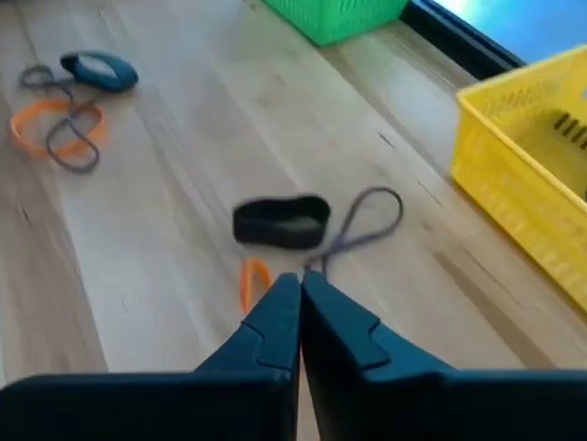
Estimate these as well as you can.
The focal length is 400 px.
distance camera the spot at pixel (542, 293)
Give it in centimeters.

~22.1 centimeters

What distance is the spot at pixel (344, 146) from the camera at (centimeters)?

~27.4 centimeters

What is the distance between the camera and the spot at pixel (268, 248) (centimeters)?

~22.4 centimeters

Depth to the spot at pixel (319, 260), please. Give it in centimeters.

~22.2 centimeters

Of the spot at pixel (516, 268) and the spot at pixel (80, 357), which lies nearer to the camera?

the spot at pixel (80, 357)

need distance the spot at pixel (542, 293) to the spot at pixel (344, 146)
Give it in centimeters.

~14.3 centimeters

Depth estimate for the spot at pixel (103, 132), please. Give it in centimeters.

~26.7 centimeters

